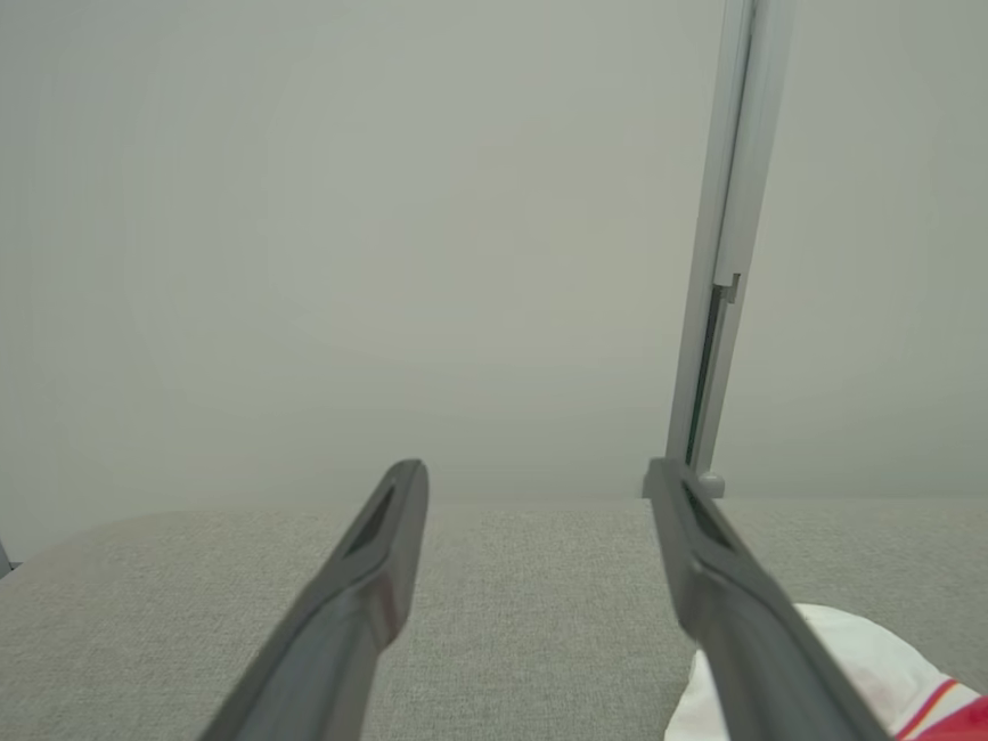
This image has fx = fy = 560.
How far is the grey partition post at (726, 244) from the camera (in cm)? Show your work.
True size: about 6.7 cm
Opposite edges: (695, 240), (752, 248)
Size in the image = sqrt((752 - 695)^2 + (248 - 240)^2) = 58 px
Distance = focal length * true size / size in the image = 560 * 6.7 / 58 = 64.7 cm
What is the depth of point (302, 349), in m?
0.685
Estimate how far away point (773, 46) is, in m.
0.569
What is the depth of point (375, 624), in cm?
7.7
